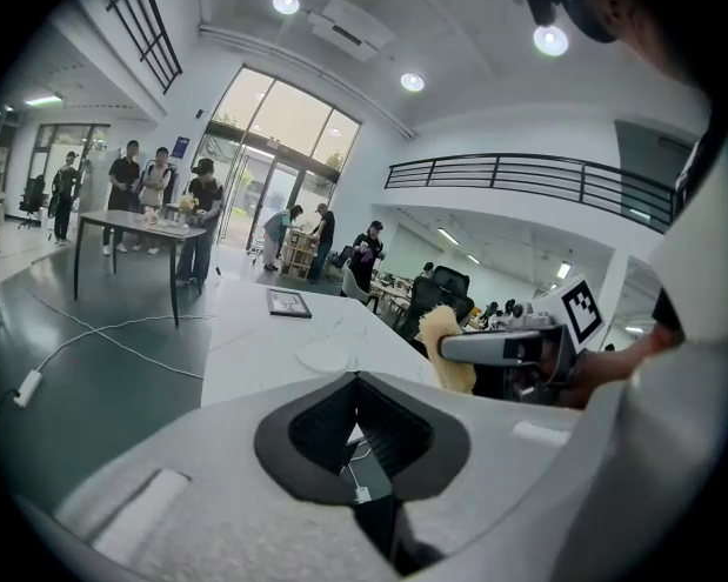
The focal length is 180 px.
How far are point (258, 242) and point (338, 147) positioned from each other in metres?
3.321

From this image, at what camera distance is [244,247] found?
3826mm

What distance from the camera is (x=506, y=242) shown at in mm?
3797

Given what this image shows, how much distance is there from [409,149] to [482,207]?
3.282 metres

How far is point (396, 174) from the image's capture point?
454.7 cm

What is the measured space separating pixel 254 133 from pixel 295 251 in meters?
3.120

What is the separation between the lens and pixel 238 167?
9.872ft

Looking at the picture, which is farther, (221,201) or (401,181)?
(401,181)

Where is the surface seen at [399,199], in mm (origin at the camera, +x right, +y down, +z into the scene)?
(927, -2376, 4250)

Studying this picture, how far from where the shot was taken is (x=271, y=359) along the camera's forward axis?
38.0 cm

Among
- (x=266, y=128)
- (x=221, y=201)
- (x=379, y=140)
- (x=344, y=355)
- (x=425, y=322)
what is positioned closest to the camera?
(x=425, y=322)

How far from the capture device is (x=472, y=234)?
4.629 m

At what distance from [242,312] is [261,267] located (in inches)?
128.43

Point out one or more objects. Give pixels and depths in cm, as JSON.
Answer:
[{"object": "plate", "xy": [328, 356], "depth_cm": 47.2}, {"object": "scrubber", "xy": [455, 373], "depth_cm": 17.1}]

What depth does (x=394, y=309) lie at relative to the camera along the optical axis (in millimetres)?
3933

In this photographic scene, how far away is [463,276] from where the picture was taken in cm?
129.9

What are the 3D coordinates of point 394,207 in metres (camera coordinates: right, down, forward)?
(0.970, -2.617, 5.214)

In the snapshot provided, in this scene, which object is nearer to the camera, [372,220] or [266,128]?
[266,128]
